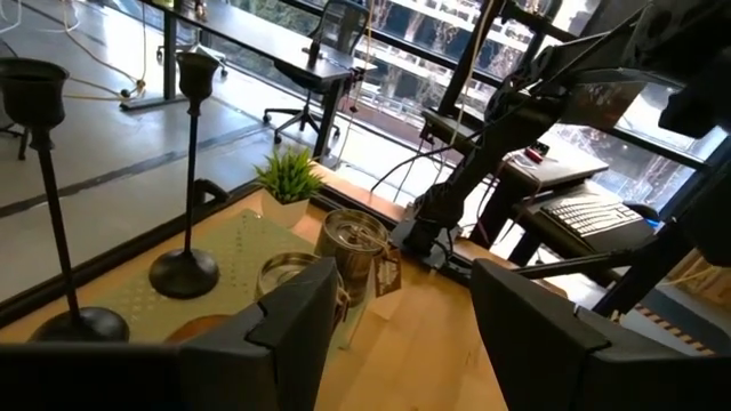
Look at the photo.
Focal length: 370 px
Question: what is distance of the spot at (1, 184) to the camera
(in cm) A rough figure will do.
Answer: It's roughly 178 centimetres from the lens.

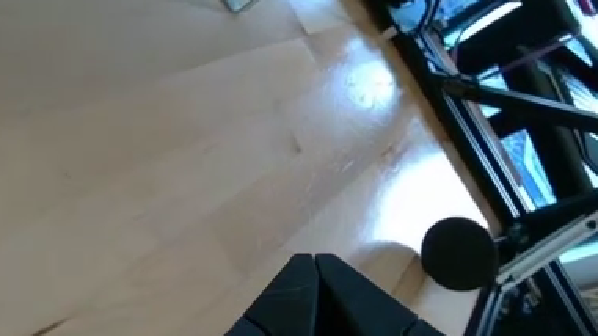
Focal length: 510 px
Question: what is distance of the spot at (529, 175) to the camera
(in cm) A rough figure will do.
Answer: It's roughly 87 centimetres from the lens.

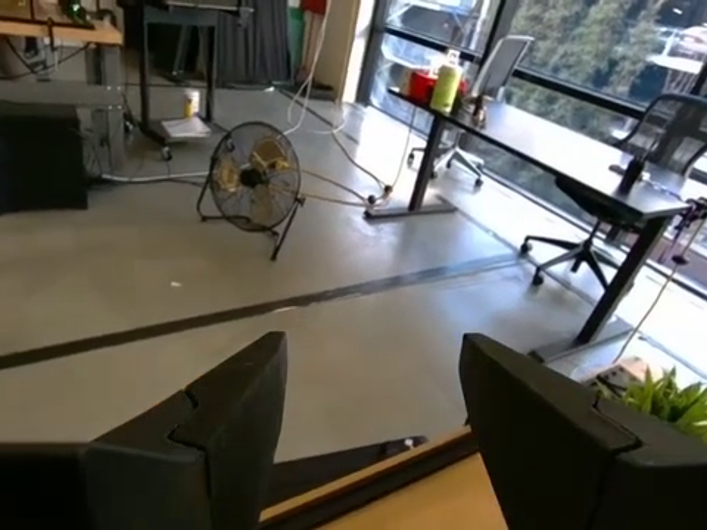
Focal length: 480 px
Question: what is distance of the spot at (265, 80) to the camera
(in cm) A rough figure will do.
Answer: It's roughly 515 centimetres from the lens.

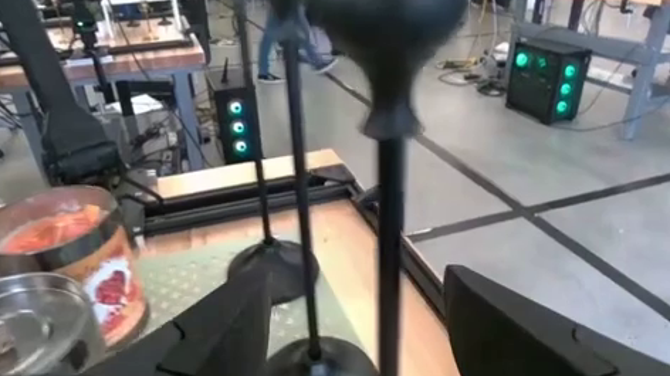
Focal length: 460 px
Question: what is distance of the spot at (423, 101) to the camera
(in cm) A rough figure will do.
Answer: It's roughly 377 centimetres from the lens.

